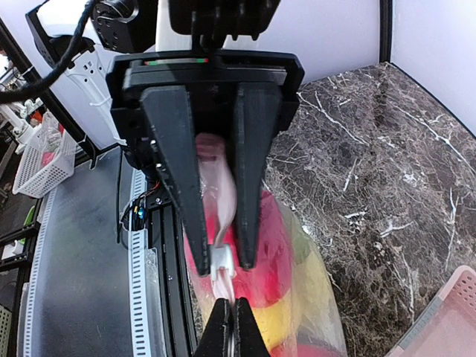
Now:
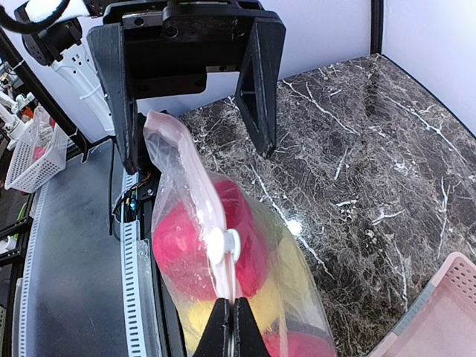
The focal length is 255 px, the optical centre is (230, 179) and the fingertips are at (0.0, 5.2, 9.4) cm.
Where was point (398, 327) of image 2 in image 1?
[404, 341]
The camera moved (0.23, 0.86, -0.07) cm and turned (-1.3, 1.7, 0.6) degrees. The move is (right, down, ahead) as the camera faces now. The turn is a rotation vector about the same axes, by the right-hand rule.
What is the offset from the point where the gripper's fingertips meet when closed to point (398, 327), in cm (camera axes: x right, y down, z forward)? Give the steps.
Same point in image 1: (404, 341)
Lens distortion: too large to triangulate
Estimated depth ≈ 21.8 cm
Right of the camera ≈ 19.5 cm
Down from the camera ≈ 17.3 cm
Offset = (right, down, depth) − fingertips = (19.5, 17.3, 21.8) − (0.0, 5.2, 9.4) = (19.5, 12.1, 12.4) cm
Would closing now pinch that exact spot? no
